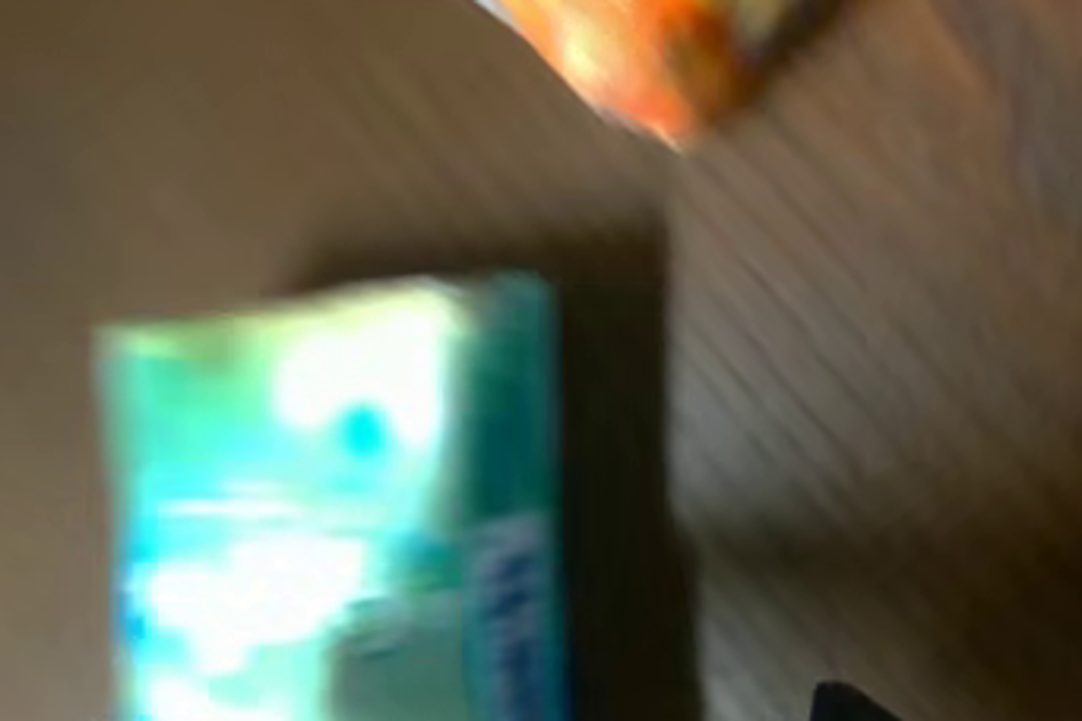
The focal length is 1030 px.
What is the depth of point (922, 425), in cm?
10.9
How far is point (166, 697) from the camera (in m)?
0.122
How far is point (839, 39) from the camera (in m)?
0.110
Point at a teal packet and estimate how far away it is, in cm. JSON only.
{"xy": [324, 422], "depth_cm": 10.9}
